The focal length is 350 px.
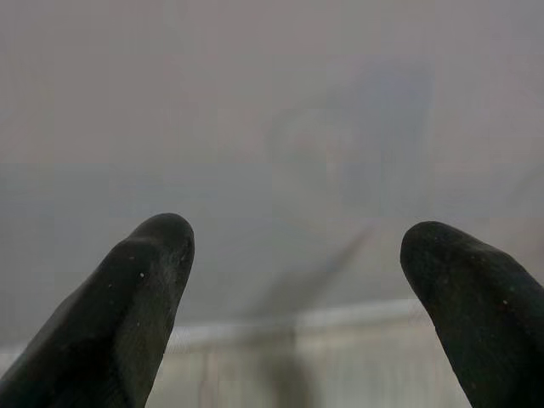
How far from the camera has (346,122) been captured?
0.252 metres

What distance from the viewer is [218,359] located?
68.8cm

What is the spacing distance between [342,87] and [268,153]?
7.4cm

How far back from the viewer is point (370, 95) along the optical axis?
0.236m

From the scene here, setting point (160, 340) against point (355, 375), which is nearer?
point (160, 340)

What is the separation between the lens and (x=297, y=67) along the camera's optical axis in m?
0.211

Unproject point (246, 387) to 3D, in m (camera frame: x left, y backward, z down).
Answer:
(0.053, -0.666, 0.354)

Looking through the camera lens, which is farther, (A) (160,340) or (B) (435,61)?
(B) (435,61)

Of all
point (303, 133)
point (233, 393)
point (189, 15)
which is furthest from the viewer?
point (233, 393)

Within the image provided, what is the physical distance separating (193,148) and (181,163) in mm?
18

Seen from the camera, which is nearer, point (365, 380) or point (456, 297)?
point (456, 297)

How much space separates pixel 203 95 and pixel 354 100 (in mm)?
102

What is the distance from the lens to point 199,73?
0.205m

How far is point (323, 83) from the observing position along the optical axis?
8.78 inches

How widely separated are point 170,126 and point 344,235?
9.31 inches

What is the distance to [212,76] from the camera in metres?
0.207

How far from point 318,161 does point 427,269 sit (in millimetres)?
201

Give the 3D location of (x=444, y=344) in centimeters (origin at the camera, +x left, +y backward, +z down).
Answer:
(-4.1, -8.2, 3.3)

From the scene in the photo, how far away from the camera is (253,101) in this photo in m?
0.227

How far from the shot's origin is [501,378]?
63 millimetres

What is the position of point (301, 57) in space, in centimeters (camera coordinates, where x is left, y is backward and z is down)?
(-1.6, -20.6, -8.9)

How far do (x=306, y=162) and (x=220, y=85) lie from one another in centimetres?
9.9

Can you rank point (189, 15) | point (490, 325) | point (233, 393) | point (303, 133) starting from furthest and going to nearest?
point (233, 393) > point (303, 133) > point (189, 15) > point (490, 325)
